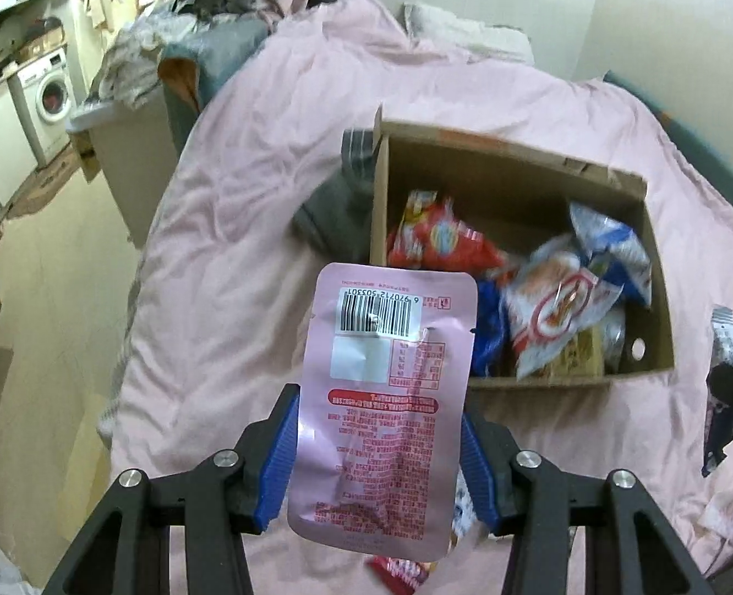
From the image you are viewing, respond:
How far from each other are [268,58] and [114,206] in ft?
3.695

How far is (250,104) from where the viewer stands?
40.4 centimetres

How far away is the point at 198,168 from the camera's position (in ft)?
1.157

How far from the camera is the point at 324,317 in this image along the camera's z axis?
0.119m

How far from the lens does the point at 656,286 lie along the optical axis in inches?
9.51

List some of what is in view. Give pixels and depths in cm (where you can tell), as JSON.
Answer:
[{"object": "flat pink snack pouch", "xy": [382, 395], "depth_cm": 10.7}, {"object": "red snack packet", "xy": [399, 579], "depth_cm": 16.6}, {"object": "pink bedspread", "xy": [242, 285], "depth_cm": 31.8}, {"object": "cardboard box", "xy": [644, 351], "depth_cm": 25.3}, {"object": "washing machine", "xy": [52, 93]}]

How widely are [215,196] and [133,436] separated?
0.275 meters

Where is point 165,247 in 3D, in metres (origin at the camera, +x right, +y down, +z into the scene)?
(-0.218, -0.055, 0.319)

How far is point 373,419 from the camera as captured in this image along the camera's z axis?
4.15 inches

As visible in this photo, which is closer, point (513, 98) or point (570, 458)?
point (570, 458)

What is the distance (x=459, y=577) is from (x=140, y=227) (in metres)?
1.049

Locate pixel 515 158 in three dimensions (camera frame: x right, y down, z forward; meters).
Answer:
(0.124, -0.118, 0.247)

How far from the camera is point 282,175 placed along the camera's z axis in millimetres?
432

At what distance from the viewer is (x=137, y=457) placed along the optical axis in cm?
20.0

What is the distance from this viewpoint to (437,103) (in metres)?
0.672

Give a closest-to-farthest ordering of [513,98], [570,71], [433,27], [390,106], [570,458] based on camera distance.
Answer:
[570,458]
[390,106]
[513,98]
[433,27]
[570,71]

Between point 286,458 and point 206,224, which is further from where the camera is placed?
point 206,224

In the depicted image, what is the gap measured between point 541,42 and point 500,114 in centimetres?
116.6
